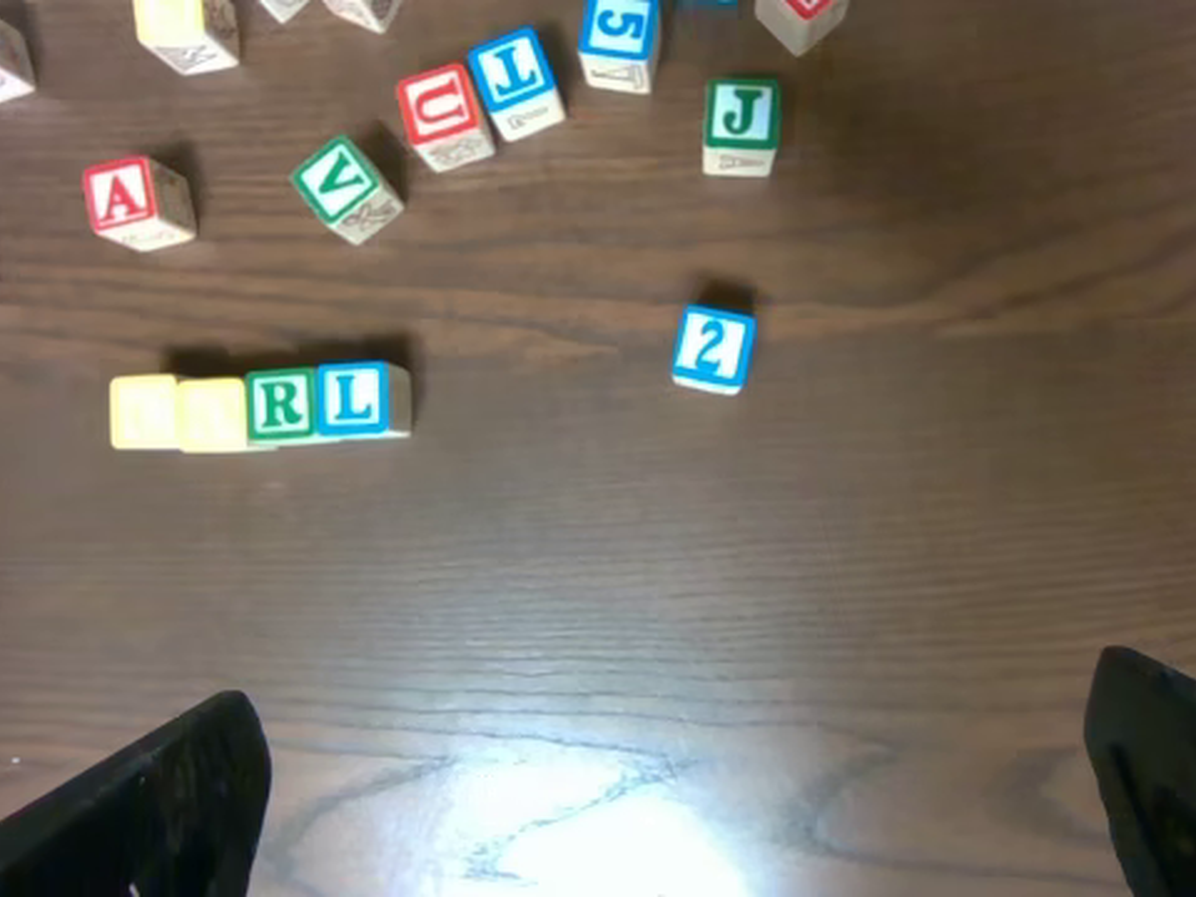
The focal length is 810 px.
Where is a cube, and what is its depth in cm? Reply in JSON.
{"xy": [512, 66], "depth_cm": 33.8}
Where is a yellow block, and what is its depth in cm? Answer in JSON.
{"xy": [140, 394], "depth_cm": 34.2}
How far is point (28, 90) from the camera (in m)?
0.380
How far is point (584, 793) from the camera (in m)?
0.355
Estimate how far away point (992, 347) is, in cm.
35.2
